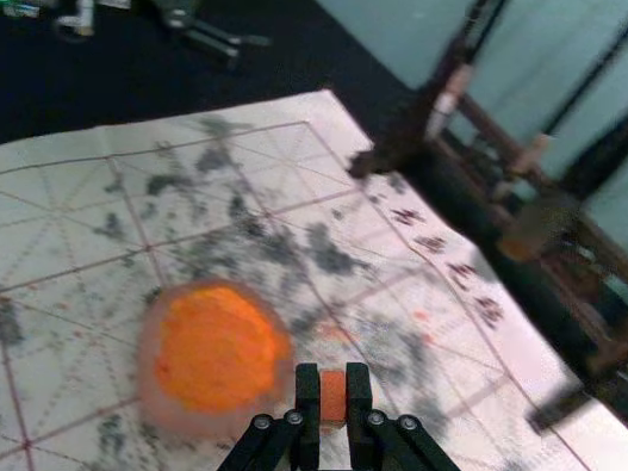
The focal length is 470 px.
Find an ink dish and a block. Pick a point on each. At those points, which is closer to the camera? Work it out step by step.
Ink dish: at (215, 352), depth ≈ 28.5 cm
Block: at (333, 398), depth ≈ 15.0 cm
Depths: 15.0 < 28.5
Answer: block
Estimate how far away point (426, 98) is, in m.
0.387
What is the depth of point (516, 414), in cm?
31.9
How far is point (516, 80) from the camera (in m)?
0.456
